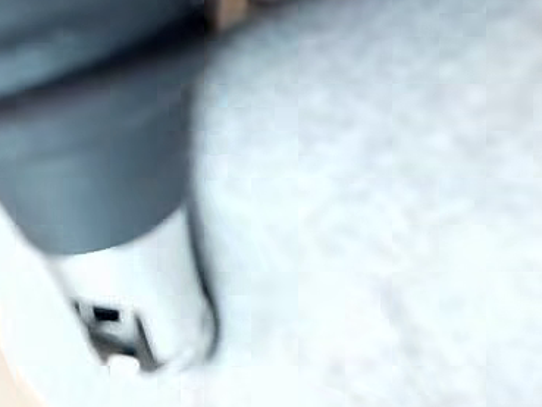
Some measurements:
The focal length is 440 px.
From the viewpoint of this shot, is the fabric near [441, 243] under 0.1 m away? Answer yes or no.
Yes.
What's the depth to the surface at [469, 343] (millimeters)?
75 mm.
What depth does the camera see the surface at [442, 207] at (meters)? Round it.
0.08 m.
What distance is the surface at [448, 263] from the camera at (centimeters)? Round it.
8 cm.
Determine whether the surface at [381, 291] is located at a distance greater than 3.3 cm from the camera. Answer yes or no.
Yes.
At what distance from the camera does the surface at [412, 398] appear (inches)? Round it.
3 in.
